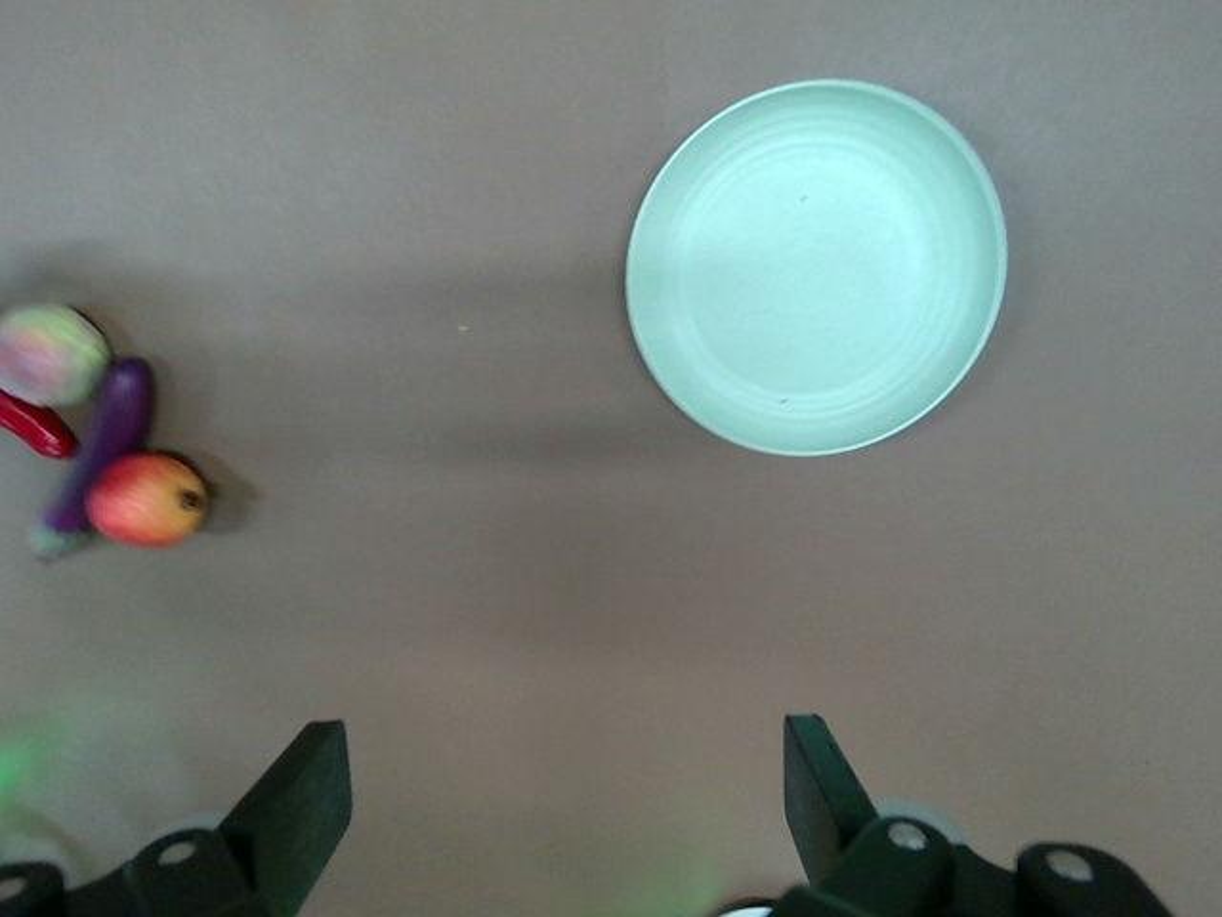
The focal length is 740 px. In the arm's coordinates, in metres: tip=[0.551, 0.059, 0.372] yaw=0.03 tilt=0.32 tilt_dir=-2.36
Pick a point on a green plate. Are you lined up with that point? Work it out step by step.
Green plate: at (816, 249)
Spot straight below the gripper: (718, 377)
Offset right in the image ≈ 0.059 m
Offset up in the image ≈ 0.083 m
Image right, in the arm's axes = (cos(yaw), sin(yaw)) = (cos(0.03), sin(0.03)) = (1.000, 0.030)
Image up, in the arm's axes = (-sin(yaw), cos(yaw)) = (-0.030, 1.000)
Move = offset right · image right + offset up · image up = 0.059 · (1.000, 0.030) + 0.083 · (-0.030, 1.000) = (0.057, 0.085) m
Target = tip + move = (0.551, 0.059) + (0.057, 0.085) = (0.608, 0.144) m
Length of the move = √(0.057² + 0.085²) = 0.102 m
Lined up (within 0.02 m)? 0.102 ≥ 0.02, so no
